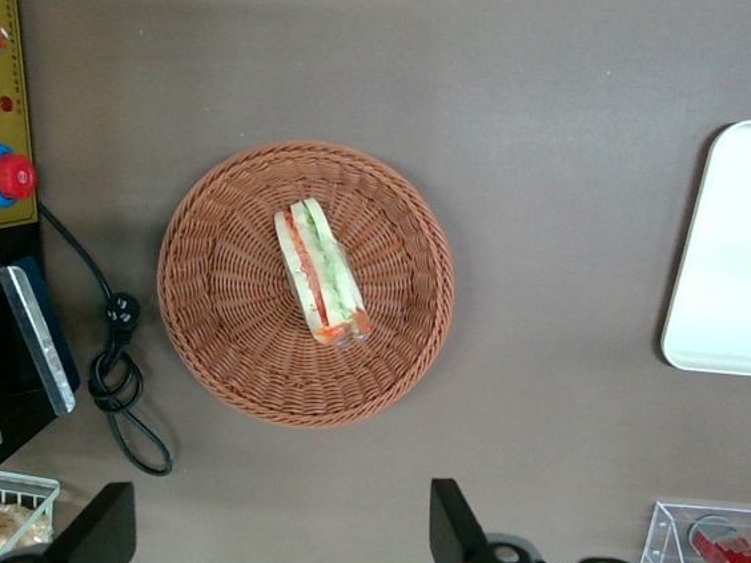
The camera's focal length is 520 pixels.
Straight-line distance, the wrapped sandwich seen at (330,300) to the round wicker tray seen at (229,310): 163 millimeters.
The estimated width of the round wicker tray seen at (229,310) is 293 millimeters.
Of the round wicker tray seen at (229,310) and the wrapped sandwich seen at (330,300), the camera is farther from the round wicker tray.
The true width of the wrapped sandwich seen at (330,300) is 52 millimeters.
